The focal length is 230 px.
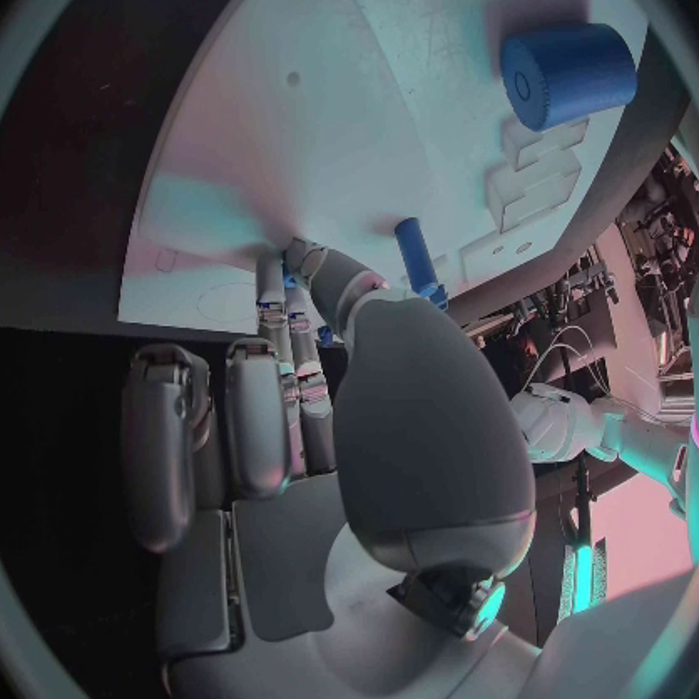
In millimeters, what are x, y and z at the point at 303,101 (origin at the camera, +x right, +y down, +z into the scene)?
(-17, -73, 62)

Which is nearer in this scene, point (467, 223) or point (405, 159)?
point (405, 159)

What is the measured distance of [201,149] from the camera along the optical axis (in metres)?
0.061

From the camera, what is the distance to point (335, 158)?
0.089m

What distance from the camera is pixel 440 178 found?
4.48 inches

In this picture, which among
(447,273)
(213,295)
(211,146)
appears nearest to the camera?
(211,146)

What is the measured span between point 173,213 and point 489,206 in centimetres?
20.7

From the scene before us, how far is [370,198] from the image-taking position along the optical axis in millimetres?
119

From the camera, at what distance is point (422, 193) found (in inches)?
4.85

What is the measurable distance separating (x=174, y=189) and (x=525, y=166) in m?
0.187

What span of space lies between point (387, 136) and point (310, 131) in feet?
0.118

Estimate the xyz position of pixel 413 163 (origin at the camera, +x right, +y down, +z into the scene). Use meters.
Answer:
(0.035, -0.079, 0.101)

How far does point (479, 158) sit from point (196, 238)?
166 mm

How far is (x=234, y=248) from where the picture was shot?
11.6 cm

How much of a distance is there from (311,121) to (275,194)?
0.036m

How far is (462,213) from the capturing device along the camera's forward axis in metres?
0.148

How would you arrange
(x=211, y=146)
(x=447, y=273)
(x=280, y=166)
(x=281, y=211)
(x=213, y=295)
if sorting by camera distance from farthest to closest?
(x=447, y=273) > (x=213, y=295) > (x=281, y=211) > (x=280, y=166) > (x=211, y=146)

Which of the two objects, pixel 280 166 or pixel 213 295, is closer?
pixel 280 166

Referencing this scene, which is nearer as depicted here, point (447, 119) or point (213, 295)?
point (447, 119)

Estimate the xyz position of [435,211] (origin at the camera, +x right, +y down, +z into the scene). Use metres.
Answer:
(0.062, -0.078, 0.141)

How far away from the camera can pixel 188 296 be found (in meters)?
0.147

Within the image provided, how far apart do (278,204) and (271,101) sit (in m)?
0.046

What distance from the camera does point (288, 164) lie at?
3.33 inches
